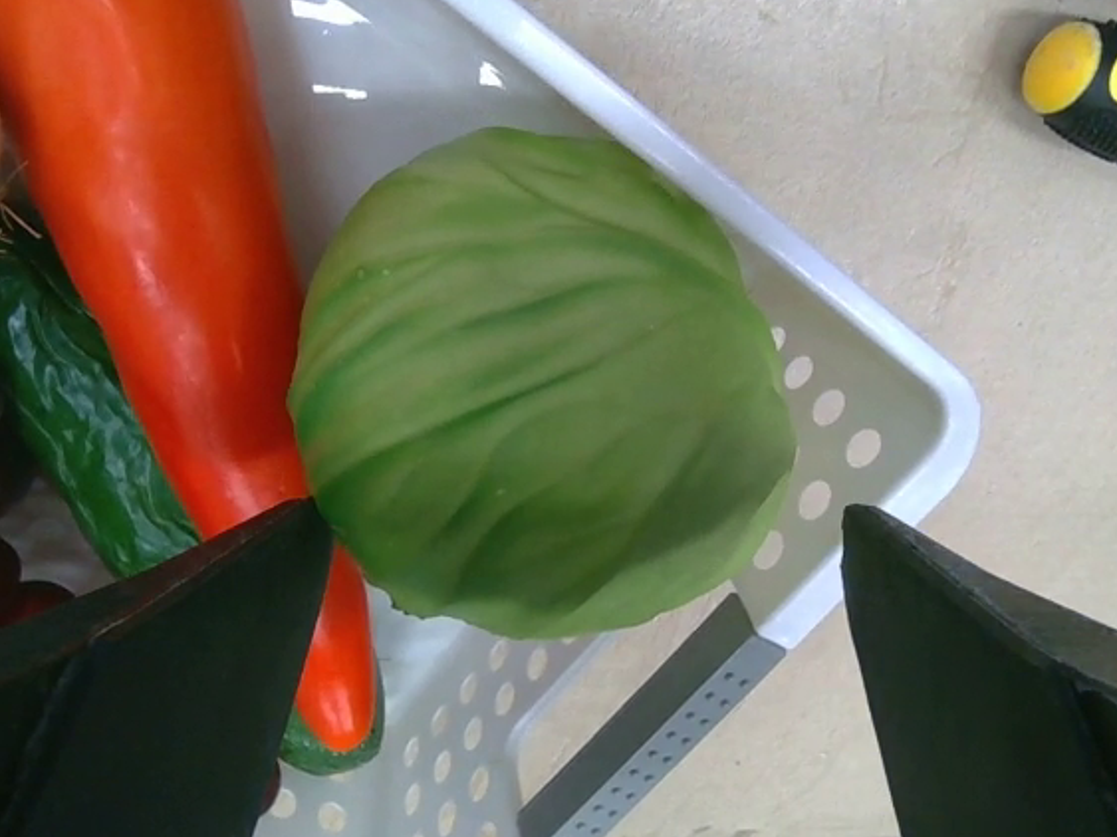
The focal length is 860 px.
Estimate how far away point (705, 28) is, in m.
0.196
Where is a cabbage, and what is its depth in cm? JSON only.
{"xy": [542, 415], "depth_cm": 12.6}
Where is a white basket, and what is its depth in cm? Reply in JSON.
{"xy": [407, 58], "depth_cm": 18.7}
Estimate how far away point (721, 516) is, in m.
0.140
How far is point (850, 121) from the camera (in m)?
0.212
